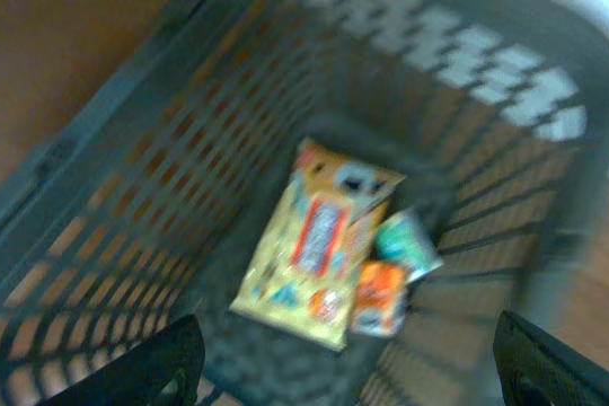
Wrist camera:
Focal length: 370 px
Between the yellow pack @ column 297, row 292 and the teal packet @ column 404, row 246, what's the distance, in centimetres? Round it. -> 13 centimeters
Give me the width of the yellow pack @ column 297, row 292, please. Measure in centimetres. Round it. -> 12 centimeters
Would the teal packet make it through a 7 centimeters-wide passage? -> yep
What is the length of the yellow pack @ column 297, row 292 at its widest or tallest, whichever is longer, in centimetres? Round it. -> 21 centimeters
